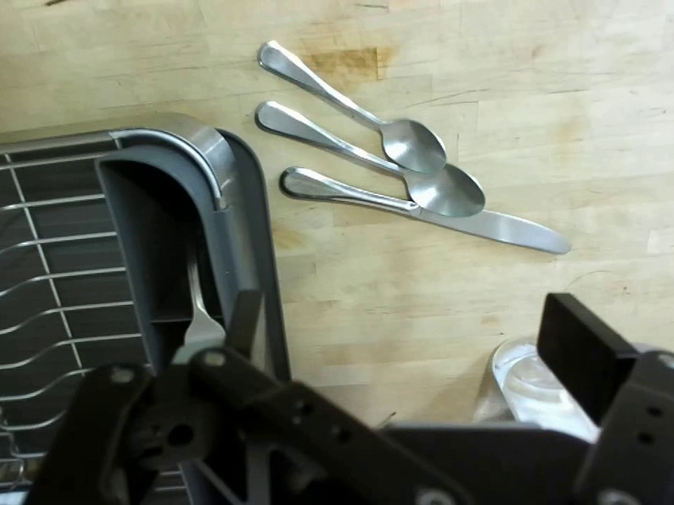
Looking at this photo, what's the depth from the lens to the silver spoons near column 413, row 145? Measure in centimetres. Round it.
42 cm

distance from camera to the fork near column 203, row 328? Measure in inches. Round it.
12 in

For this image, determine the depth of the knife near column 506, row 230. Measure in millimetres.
443 mm

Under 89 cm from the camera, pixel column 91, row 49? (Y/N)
Y

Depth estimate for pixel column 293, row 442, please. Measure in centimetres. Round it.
8 cm

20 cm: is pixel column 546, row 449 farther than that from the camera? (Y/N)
N

